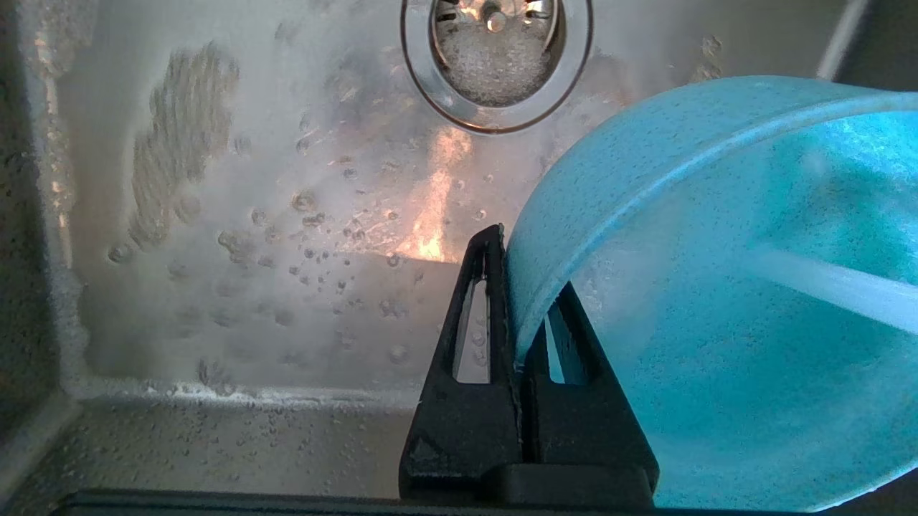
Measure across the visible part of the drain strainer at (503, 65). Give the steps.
Actual span ~ 12.1 cm
Endpoints: (409, 65), (581, 65)
Span in pixels = 581 - 409 = 172 px
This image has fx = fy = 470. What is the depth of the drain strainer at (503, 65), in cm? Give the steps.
Depth = focal length * actual span / span in pixels = 470 * 12.1 / 172 = 33.1 cm
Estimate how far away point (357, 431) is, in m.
0.335
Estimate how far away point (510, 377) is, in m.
0.088
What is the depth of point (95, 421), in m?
0.298
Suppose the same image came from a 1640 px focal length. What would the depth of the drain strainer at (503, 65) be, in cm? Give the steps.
Depth = focal length * actual span / span in pixels = 1640 * 12.1 / 172 = 115.4 cm
